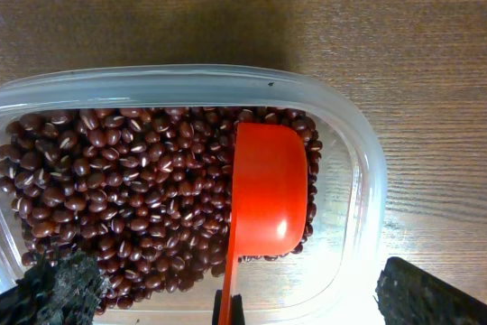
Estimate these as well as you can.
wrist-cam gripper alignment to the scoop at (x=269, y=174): right 0.9 cm and up 2.1 cm
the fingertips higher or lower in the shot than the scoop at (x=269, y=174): lower
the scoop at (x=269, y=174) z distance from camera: 11.0 cm
